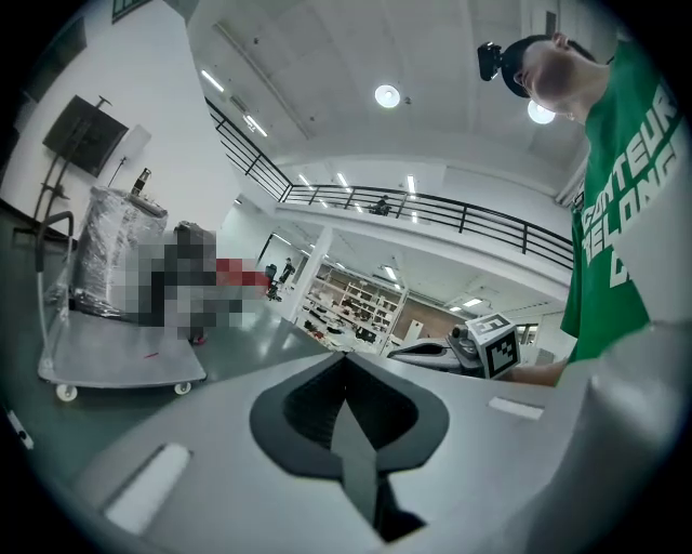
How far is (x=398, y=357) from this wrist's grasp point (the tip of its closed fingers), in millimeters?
165

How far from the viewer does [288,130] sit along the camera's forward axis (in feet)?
16.896

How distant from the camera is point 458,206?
2.847 m

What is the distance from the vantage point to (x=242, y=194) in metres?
3.839

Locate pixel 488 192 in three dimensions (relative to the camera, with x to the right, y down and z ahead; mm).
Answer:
(3264, -1893, 2764)

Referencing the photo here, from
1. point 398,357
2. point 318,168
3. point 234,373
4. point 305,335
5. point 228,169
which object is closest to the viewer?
point 398,357

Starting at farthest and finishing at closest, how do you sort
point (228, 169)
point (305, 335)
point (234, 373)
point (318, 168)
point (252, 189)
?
point (318, 168), point (252, 189), point (305, 335), point (228, 169), point (234, 373)

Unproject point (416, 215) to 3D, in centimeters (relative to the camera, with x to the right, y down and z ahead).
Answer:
(149.3, -122.7, 310.1)

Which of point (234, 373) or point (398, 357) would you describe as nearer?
point (398, 357)

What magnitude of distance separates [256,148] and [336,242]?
12.473 ft

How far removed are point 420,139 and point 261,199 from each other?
15.876 ft

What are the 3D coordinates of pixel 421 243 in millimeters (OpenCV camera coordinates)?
(1377, -563, 2746)

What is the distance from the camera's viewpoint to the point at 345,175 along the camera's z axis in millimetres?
6601

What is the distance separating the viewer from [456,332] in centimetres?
23.7

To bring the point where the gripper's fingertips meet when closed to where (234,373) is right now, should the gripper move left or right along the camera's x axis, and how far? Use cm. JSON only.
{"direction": "left", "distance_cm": 103.7}

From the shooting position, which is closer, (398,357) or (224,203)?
(398,357)

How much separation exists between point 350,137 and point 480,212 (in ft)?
14.899

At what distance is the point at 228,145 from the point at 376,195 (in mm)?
4127

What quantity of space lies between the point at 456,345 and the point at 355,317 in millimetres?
3007

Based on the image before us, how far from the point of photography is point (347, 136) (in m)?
4.543

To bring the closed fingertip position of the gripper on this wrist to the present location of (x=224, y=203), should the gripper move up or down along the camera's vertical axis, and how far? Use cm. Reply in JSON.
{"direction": "up", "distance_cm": 132.2}

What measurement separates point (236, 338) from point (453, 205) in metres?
4.474

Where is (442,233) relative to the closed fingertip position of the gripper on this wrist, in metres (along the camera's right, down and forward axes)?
(1.711, -0.791, 2.452)

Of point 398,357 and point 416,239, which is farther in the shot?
point 416,239

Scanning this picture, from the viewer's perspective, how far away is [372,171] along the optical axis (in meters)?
5.697

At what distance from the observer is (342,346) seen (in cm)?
351.0

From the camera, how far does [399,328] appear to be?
23.426 feet
